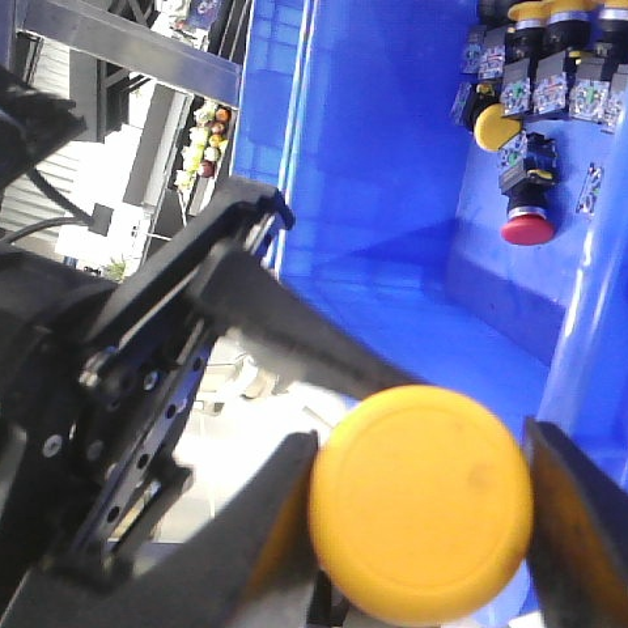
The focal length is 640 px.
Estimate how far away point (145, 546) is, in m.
0.206
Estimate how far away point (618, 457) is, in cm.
19.2
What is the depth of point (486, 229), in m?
0.549
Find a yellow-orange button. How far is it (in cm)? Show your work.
Position in the image: (420, 497)
Edge pixels: (339, 588), (502, 425)
Apparent size = √((502 − 339)² + (588 − 425)²) = 231 px
Real size ≈ 3.5 cm
Distance = focal length × real size / apparent size = 640 × 3.5 / 231 = 9.7 cm
